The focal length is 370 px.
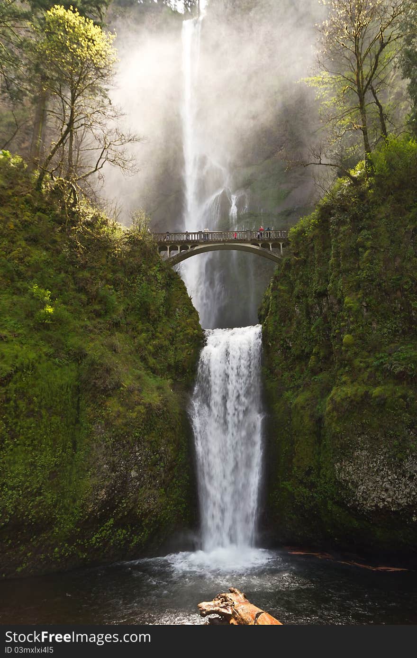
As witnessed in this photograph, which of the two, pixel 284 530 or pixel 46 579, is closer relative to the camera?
pixel 46 579

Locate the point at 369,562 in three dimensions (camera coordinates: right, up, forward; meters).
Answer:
(5.30, -7.70, 12.30)

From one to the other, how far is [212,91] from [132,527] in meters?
47.0

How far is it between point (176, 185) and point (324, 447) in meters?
34.5

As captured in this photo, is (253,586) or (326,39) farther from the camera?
(326,39)

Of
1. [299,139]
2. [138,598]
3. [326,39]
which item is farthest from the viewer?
[299,139]

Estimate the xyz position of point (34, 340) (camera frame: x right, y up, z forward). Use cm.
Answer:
(-609, -41, 1309)

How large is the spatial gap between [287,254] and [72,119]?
12.0 metres

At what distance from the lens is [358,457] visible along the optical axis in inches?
478

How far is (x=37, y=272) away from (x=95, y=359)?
4.38 metres

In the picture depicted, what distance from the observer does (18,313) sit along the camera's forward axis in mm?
13266

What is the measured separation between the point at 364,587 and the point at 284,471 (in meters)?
4.63

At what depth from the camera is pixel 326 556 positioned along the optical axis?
12.9 metres

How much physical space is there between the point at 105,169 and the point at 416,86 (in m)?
30.5

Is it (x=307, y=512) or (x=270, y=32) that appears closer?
(x=307, y=512)

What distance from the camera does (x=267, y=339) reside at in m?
18.3

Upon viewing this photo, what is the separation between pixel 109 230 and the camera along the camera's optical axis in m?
18.8

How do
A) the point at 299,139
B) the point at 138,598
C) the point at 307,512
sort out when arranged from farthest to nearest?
the point at 299,139, the point at 307,512, the point at 138,598

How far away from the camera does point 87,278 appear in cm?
1656

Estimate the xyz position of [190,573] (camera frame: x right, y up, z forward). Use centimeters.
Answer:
(-57, -760, 1160)

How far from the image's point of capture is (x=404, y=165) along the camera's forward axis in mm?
14812

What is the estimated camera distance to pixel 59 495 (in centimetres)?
1166
